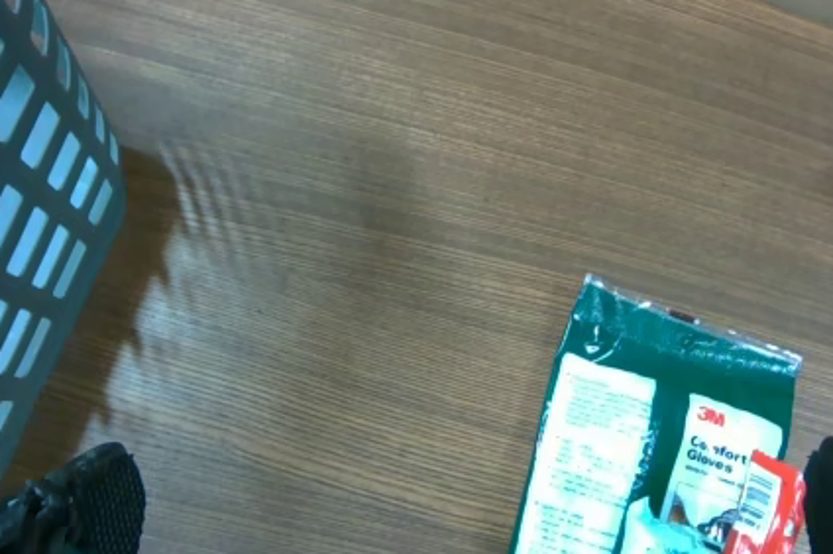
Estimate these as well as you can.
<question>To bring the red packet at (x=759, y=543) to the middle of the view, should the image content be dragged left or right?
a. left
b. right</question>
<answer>a. left</answer>
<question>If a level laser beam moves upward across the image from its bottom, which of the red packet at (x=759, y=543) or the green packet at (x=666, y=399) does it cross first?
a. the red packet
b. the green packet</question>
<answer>a. the red packet</answer>
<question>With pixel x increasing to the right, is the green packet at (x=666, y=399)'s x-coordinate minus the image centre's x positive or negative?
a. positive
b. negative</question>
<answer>a. positive</answer>
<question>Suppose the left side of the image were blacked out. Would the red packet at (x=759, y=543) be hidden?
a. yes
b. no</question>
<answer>b. no</answer>
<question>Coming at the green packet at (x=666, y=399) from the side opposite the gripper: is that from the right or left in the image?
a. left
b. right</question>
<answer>b. right</answer>
